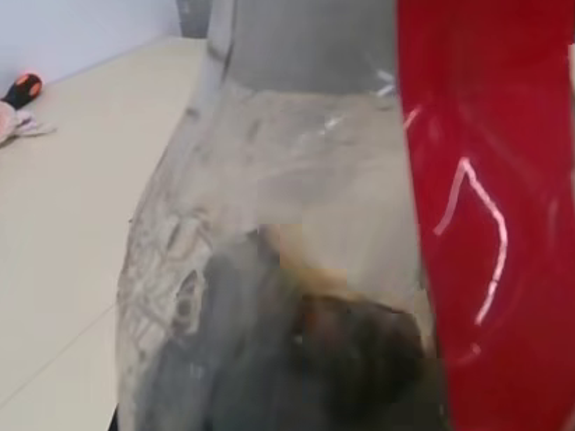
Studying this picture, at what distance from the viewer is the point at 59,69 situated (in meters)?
0.697

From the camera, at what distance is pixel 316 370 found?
7.8 cm

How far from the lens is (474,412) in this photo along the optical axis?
0.079 metres

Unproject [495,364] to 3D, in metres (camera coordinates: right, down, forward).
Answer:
(0.034, 0.025, 0.090)

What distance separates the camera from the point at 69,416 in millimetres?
241

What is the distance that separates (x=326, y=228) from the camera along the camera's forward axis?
172 mm

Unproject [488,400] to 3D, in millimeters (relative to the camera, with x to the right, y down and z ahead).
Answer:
(30, 27, 81)

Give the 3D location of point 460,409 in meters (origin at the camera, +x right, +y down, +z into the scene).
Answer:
(0.025, 0.028, 0.079)

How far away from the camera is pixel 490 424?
7.7 cm

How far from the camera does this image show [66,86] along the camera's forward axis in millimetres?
683

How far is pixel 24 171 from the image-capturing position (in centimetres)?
47.4

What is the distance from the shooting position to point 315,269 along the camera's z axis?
144mm
